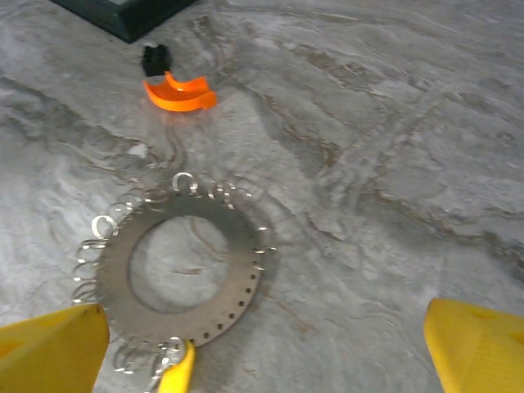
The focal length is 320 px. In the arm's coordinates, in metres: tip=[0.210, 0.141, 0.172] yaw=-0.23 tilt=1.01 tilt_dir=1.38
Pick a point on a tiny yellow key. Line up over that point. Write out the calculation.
Tiny yellow key: at (178, 372)
Going straight down, the gripper lands at: (281, 365)
Offset right in the picture ≈ -0.071 m
Offset up in the picture ≈ -0.003 m
Picture right, in the arm's axes = (cos(yaw), sin(yaw)) = (cos(-0.23), sin(-0.23)) = (0.974, -0.228)
Picture up, in the arm's axes = (-sin(yaw), cos(yaw)) = (0.228, 0.974)
Move = offset right × picture right + offset up × picture up = -0.071 × (0.974, -0.228) + (-0.003) × (0.228, 0.974) = (-0.070, 0.013) m
Goal = tip + move = (0.210, 0.141) + (-0.070, 0.013) = (0.140, 0.154) m
Length of the move = √((-0.070)² + 0.013²) = 0.071 m
Lined up before moving (within 0.02 m)? 0.071 ≥ 0.02, so no
